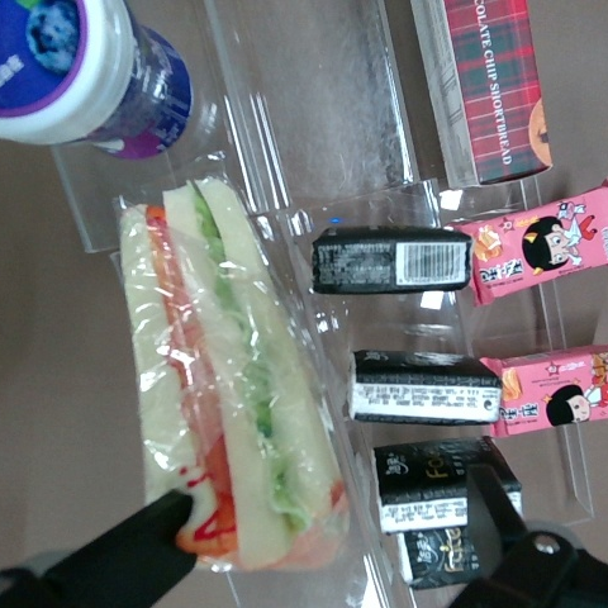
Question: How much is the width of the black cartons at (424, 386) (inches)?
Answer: 1.5 in

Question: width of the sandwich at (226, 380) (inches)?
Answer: 2.0 in

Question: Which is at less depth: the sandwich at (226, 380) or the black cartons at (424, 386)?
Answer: The sandwich

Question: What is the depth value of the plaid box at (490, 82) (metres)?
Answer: 0.239 m

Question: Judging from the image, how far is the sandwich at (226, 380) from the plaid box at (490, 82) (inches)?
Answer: 7.6 in

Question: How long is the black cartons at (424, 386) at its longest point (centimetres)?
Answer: 7.3 cm

